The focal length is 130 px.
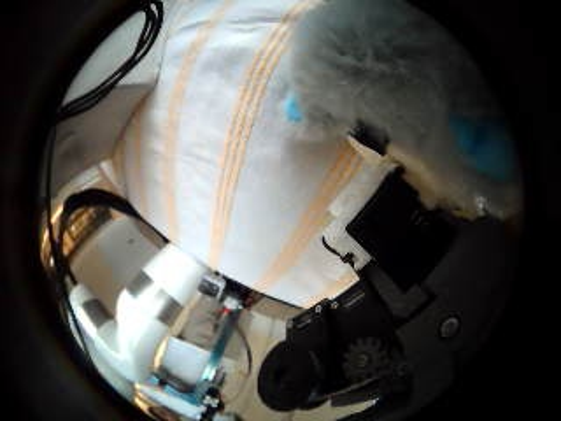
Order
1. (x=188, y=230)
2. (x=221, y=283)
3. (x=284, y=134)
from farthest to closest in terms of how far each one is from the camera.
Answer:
(x=221, y=283) > (x=188, y=230) > (x=284, y=134)

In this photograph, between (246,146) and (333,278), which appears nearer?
(246,146)

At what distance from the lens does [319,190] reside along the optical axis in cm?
7.6

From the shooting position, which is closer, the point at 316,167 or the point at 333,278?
the point at 316,167

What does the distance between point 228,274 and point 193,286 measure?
94 millimetres

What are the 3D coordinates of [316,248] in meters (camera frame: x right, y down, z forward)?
(0.027, 0.031, 0.097)

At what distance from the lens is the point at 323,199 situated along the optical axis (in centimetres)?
7.8

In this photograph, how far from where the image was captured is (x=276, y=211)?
8.9 cm

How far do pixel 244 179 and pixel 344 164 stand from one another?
6.0 cm

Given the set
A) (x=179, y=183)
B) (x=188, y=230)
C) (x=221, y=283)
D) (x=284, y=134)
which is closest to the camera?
(x=284, y=134)

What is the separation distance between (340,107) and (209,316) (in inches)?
37.17

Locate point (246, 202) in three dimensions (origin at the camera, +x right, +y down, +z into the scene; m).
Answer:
(-0.024, -0.003, 0.091)

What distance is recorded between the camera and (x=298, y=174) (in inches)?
2.91

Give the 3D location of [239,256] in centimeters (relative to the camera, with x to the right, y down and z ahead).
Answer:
(-4.2, 5.0, 12.6)

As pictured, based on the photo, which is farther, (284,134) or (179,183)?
(179,183)

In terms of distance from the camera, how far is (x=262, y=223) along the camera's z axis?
3.82 inches

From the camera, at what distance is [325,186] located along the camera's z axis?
7.4 centimetres

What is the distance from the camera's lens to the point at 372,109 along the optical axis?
48 mm

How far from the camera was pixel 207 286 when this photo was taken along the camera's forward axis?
0.39m

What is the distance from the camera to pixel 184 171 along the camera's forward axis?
0.09 meters

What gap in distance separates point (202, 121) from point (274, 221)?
84mm

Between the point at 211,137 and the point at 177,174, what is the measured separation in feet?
0.17

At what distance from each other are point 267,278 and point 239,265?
33mm
